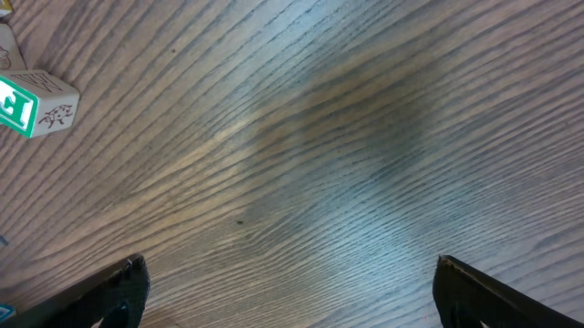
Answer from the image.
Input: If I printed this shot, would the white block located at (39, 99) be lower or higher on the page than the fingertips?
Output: higher
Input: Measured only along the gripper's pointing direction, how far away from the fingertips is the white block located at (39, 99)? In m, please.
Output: 0.099 metres
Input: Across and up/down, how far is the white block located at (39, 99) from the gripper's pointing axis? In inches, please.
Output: 5.8 inches left, then 1.3 inches up
